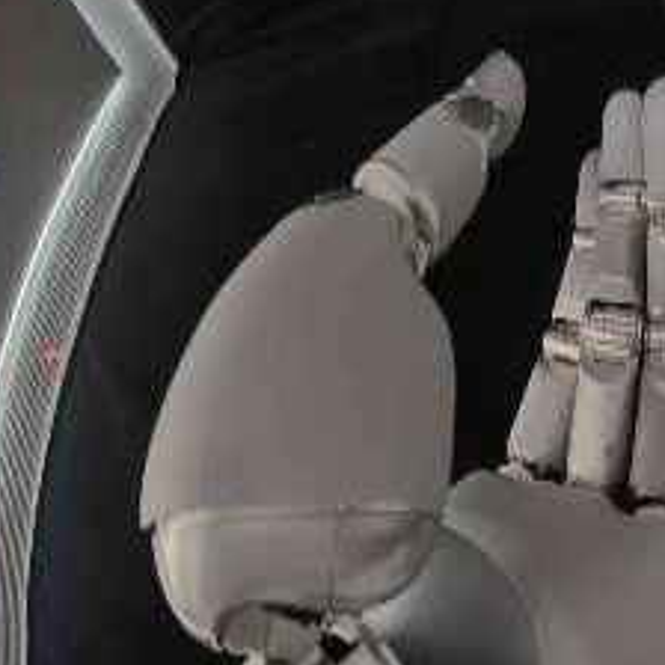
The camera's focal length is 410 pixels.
Q: distance between the surface at (155, 129) and the surface at (179, 167) in metres? No need to be exact. Answer: 0.3 m
How long would a straight line from the surface at (360, 1) to the surface at (363, 105) be in metres? No need to be exact. Answer: 0.4 m
The surface at (375, 87) — depth in metres? No need to be exact. Answer: 1.0 m
